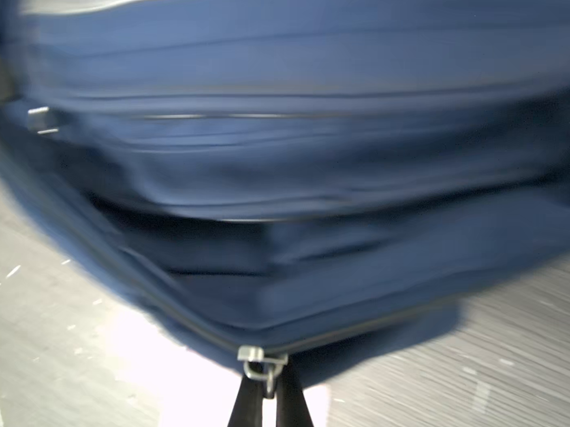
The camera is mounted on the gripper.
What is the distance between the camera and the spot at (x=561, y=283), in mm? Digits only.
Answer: 170
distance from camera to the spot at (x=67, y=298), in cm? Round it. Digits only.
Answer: 19
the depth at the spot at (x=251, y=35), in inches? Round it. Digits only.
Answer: 3
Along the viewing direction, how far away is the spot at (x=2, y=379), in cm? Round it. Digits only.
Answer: 19
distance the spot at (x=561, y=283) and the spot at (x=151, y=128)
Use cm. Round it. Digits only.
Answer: 23
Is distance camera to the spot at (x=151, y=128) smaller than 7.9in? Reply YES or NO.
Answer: YES
